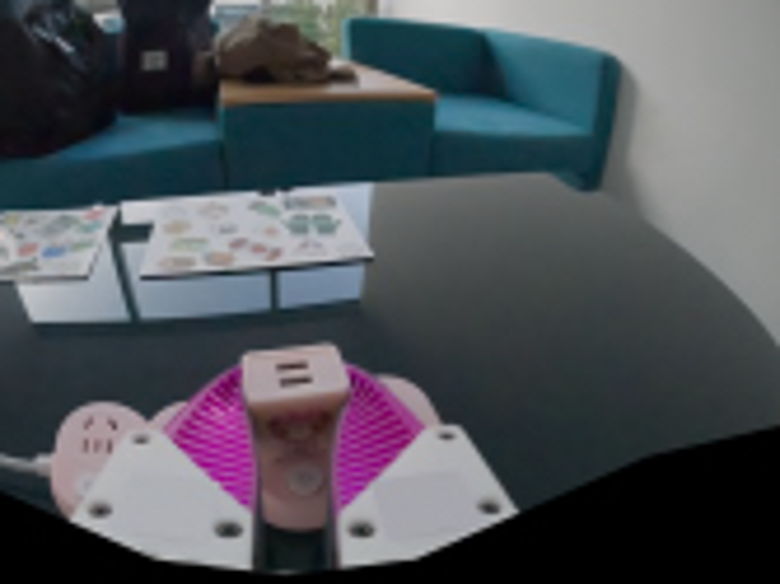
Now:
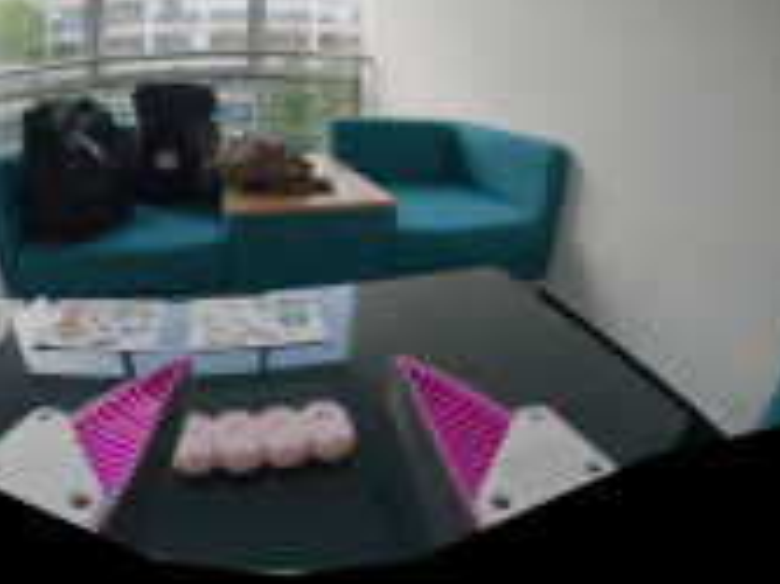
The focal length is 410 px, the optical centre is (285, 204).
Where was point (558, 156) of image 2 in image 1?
[609, 66]
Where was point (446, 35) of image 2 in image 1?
out of view
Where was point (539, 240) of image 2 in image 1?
[590, 158]
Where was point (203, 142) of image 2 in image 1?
[197, 37]
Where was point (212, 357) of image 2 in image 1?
[181, 285]
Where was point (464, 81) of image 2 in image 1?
out of view
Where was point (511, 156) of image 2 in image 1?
[554, 65]
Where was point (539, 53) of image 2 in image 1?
out of view
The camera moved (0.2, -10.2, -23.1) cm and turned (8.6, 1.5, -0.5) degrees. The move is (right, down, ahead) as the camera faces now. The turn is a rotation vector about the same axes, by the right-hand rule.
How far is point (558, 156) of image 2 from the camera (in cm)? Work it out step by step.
Match in image 1: (609, 66)
Lens distortion: too large to triangulate
Estimated depth ≈ 117.0 cm
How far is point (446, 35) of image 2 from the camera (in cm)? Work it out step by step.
Match in image 1: out of view, so can't triangulate
Estimated depth ≈ 190.3 cm
